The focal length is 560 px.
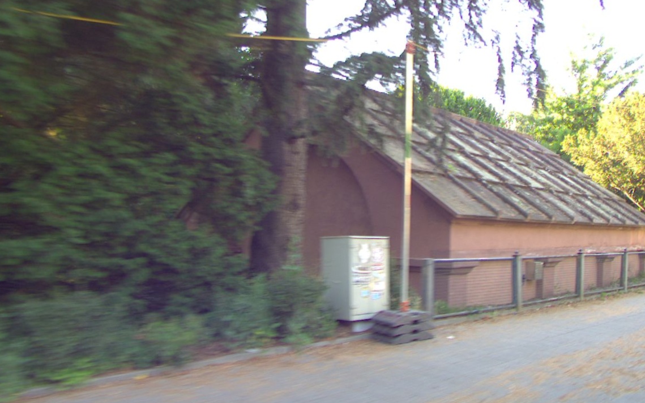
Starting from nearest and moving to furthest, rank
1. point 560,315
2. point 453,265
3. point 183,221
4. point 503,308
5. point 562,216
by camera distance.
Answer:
point 183,221, point 560,315, point 453,265, point 503,308, point 562,216

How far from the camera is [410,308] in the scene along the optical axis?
789cm

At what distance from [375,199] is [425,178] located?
1.23 metres

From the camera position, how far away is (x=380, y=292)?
7.22 m

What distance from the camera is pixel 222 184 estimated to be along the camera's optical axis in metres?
7.24

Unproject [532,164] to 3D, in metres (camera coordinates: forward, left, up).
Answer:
(16.63, -6.05, 0.99)

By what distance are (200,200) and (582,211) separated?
10927 millimetres

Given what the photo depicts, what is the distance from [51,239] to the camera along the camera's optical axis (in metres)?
5.26

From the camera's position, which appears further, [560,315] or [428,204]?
[428,204]

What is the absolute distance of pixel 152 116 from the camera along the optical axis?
18.3 ft

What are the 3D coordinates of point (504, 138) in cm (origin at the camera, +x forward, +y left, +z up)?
(1826, -576, 189)

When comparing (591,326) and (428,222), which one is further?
(428,222)

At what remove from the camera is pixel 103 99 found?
695cm

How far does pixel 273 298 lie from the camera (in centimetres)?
593

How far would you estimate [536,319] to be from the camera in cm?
856

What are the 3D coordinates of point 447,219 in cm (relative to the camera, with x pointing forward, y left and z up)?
(1008, -220, -31)

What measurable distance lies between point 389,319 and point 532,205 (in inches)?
278

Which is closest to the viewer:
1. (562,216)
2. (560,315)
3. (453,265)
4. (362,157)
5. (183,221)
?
(183,221)

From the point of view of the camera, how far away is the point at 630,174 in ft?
73.5

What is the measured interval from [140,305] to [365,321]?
2.77m

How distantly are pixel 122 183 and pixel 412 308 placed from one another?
12.2 ft

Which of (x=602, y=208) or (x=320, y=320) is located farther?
(x=602, y=208)

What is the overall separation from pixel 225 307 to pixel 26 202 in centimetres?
280
